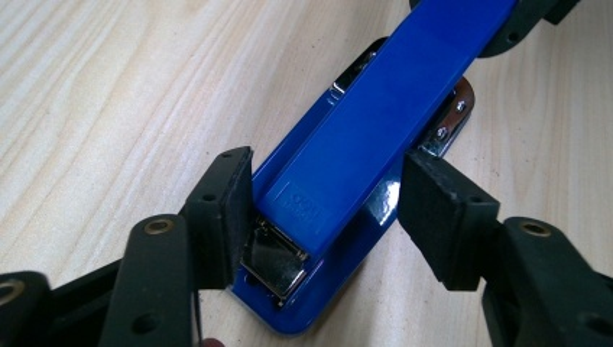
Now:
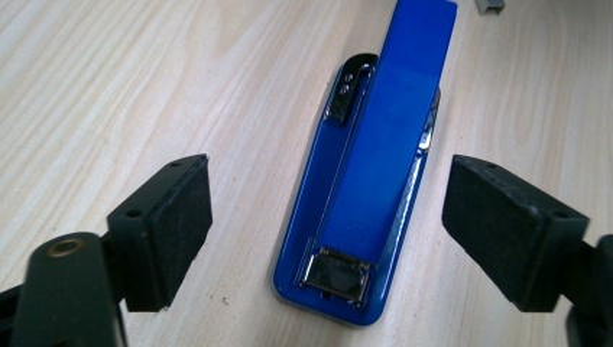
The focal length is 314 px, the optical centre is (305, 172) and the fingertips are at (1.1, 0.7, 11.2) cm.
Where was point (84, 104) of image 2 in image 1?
[19, 69]
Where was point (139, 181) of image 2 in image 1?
[90, 159]
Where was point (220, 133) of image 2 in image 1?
[190, 102]
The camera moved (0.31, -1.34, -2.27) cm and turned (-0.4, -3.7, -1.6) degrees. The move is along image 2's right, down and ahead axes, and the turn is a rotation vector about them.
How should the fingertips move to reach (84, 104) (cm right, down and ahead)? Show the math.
Match in image 1: (19, 69)
Lens distortion: small
Corrected for the turn = (19, 69) rotated by (0.4, 3.7, 1.6) degrees = (56, 65)
Disparity in y = 65 - 104 = -39 px
Pixels from centre = 65 - 172 = -107 px
Depth = (focal length * move down - pixels from centre * move ahead) / disparity = (314 * (-1.34) - (-107) * (-2.27)) / (-39) = (-420.76 - 242.89) / (-39) = -663.65 / (-39) = 17.0 cm
Right of the camera = (x - centre x) * depth / focal length = (84 - 305) * 17.0 / 314 = -12.0 cm
Down from the camera = (y - centre y) * depth / focal length = (104 - 172) * 17.0 / 314 = -3.7 cm
From the fingertips = (right, down, depth) - fingertips = (-12.0, -3.7, 17.0) - (1.1, 0.7, 11.2) = (-13.1, -4.4, 5.8) cm
Between the fingers? no
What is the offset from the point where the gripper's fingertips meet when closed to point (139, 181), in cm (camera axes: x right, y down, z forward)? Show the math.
Match in image 1: (90, 159)
Lens distortion: small
Corrected for the turn = (90, 159) rotated by (0.4, 3.7, 1.6) degrees = (119, 152)
Disparity in y = 152 - 181 = -29 px
Pixels from centre = 152 - 172 = -20 px
Depth = (focal length * move down - pixels from centre * move ahead) / disparity = (314 * (-1.34) - (-20) * (-2.27)) / (-29) = (-420.76 - 45.4) / (-29) = -466.16 / (-29) = 16.1 cm
Right of the camera = (x - centre x) * depth / focal length = (139 - 305) * 16.1 / 314 = -8.5 cm
Down from the camera = (y - centre y) * depth / focal length = (181 - 172) * 16.1 / 314 = 0.5 cm
From the fingertips = (right, down, depth) - fingertips = (-8.5, 0.5, 16.1) - (1.1, 0.7, 11.2) = (-9.6, -0.2, 4.9) cm
Between the fingers? no
